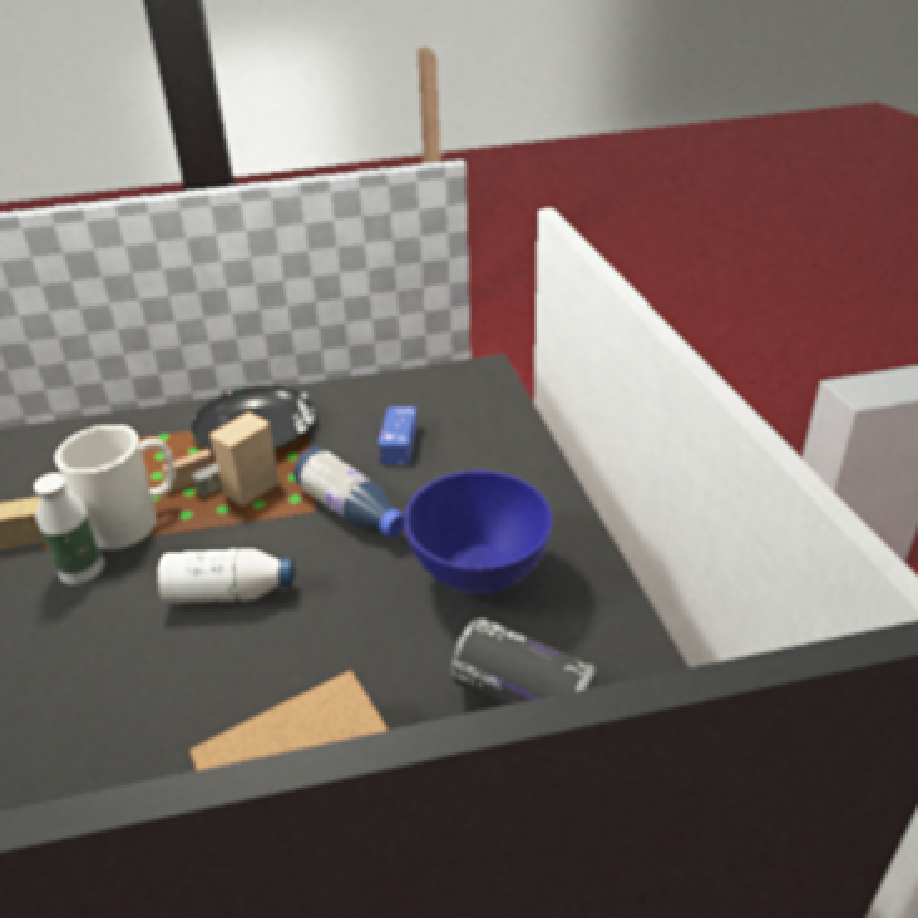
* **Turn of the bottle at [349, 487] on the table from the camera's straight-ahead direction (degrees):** 45°
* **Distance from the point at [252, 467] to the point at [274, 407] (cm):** 20.9 centimetres
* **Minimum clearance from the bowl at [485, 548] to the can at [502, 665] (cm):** 3.8 centimetres
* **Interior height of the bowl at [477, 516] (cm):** 7.6 centimetres
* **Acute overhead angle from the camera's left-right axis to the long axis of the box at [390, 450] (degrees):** 85°
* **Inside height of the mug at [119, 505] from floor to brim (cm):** 11.4 centimetres
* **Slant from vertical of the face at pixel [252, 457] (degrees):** 0°
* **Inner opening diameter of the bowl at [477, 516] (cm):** 15.0 centimetres
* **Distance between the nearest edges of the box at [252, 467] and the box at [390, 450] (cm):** 13.5 centimetres
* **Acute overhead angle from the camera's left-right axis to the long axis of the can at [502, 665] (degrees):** 30°
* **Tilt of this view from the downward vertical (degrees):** 53°
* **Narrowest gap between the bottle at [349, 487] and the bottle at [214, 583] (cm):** 9.2 centimetres
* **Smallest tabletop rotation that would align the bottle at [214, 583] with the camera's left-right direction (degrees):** 4°
